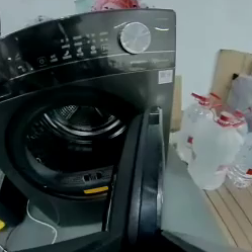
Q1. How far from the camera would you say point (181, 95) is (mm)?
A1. The distance between the lens and point (181, 95) is 1281 mm.

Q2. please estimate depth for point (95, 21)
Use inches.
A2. From the lens, point (95, 21) is about 11.4 in away.

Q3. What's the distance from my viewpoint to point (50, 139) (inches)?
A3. In camera coordinates, point (50, 139) has a depth of 18.4 in.

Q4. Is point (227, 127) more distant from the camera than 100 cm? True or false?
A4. false

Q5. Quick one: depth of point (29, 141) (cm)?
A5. The z-distance from the camera to point (29, 141) is 42.9 cm.

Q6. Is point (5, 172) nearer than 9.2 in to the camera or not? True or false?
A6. false

